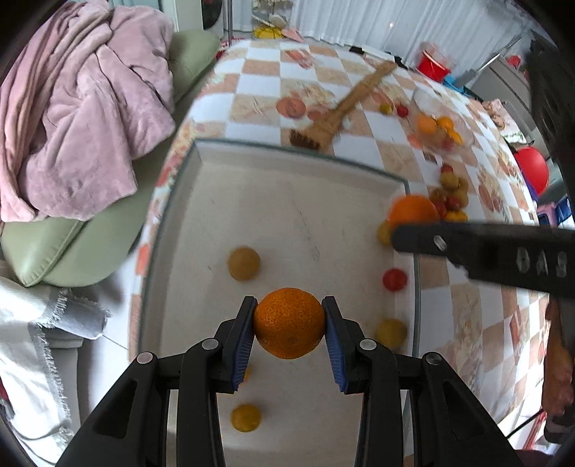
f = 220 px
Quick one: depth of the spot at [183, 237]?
6.8 in
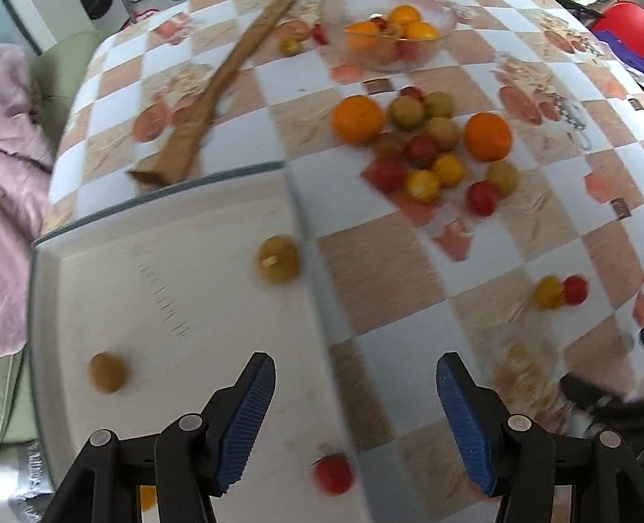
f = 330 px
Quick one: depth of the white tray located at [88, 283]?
7.9 in
